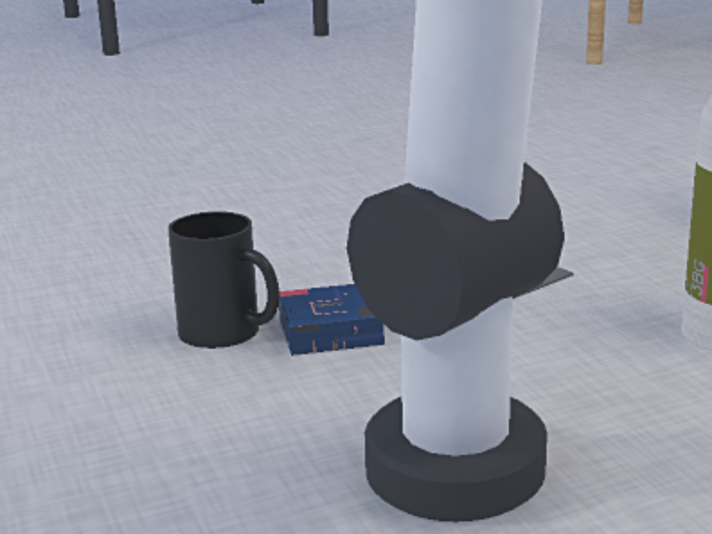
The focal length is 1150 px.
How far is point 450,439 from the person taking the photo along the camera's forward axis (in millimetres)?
720

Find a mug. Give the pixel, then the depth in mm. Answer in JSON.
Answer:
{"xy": [218, 279], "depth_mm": 933}

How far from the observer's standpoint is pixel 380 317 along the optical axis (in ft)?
2.30

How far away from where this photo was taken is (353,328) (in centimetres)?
93.8

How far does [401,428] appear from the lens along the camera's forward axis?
2.483ft

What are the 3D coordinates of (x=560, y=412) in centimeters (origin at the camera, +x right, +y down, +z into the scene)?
(15.0, 10.7, 83.7)

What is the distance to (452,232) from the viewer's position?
0.64m

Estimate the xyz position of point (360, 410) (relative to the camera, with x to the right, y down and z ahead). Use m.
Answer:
(0.004, 0.106, 0.851)

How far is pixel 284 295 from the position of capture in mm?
983

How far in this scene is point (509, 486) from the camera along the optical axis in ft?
2.34

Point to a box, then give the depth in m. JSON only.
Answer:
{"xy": [328, 320], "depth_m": 0.934}

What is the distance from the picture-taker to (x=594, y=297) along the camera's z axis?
3.359 ft
